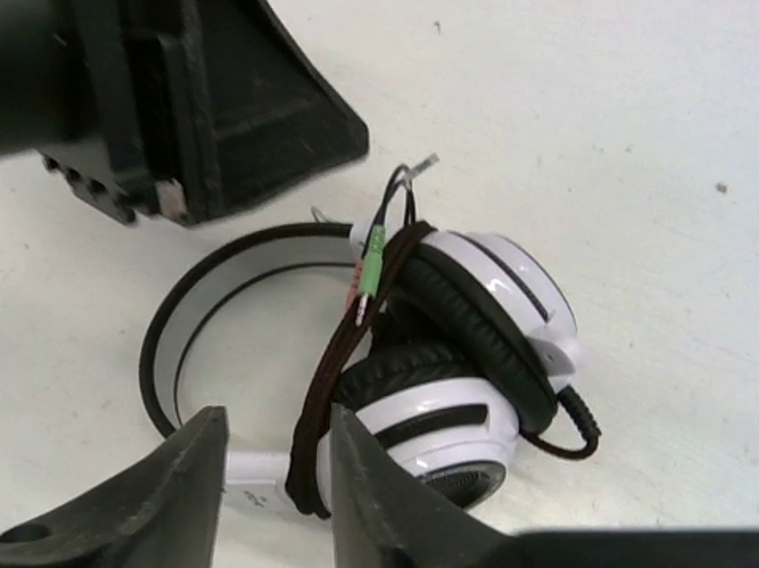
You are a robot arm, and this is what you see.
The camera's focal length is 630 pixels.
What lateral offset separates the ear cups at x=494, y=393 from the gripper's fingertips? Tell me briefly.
Should be 83 mm right.
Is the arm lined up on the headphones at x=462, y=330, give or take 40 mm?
no
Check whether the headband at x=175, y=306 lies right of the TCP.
no
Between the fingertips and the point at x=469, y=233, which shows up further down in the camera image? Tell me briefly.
In the camera image, the fingertips appear further down.
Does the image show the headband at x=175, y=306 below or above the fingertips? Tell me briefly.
In the image, the headband at x=175, y=306 is above the fingertips.
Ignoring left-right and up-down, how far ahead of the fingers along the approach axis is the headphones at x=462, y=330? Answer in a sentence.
That'd be 86 mm.
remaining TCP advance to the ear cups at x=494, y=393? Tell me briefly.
Around 66 mm to go.
